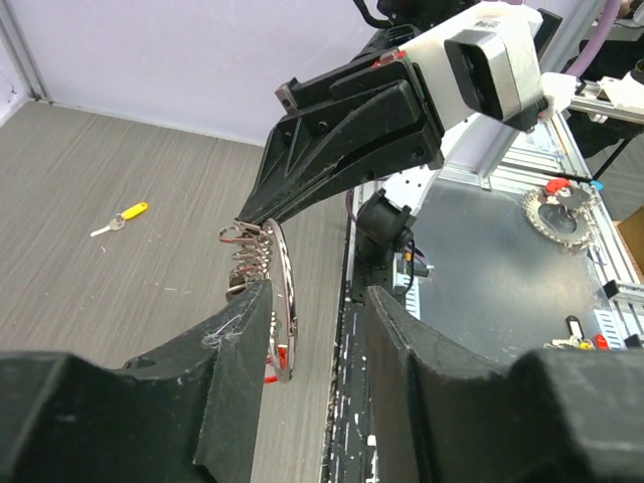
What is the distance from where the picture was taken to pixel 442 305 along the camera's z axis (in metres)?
0.677

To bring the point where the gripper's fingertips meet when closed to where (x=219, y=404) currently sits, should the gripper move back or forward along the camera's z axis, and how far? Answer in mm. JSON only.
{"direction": "back", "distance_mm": 78}

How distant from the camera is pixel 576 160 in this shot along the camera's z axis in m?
1.008

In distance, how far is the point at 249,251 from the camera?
0.229 m

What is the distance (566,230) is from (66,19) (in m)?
1.089

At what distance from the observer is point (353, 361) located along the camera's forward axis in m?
0.592

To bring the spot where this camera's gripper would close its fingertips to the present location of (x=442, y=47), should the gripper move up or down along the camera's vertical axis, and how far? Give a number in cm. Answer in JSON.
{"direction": "up", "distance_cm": 12.1}

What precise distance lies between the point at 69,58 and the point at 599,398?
102.1 centimetres

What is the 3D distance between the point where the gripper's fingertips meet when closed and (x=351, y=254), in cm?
56.4

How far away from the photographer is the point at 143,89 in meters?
0.842

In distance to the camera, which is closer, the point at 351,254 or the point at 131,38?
the point at 351,254

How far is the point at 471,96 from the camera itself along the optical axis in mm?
211

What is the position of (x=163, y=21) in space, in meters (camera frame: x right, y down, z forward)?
(-0.296, -0.413, 0.727)

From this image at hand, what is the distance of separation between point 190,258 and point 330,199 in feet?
0.961

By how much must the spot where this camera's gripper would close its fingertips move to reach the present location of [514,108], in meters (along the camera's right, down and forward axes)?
(0.097, -0.084, 0.044)

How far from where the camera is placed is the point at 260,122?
0.880 meters

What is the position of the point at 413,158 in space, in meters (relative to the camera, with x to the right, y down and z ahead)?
(0.054, -0.050, 0.233)

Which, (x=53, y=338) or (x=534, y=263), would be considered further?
(x=534, y=263)

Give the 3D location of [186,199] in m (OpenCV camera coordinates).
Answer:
(-0.252, -0.080, 0.730)

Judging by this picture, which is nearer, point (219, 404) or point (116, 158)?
point (219, 404)

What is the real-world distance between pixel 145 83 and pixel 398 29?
2.395ft

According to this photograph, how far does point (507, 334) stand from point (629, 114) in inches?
37.39

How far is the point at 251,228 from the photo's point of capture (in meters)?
0.234

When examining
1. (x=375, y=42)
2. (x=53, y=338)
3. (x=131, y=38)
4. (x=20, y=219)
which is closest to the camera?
(x=375, y=42)

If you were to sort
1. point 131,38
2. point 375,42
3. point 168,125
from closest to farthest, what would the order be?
point 375,42 → point 131,38 → point 168,125

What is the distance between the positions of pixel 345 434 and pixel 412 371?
0.516 m

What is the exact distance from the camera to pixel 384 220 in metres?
0.593
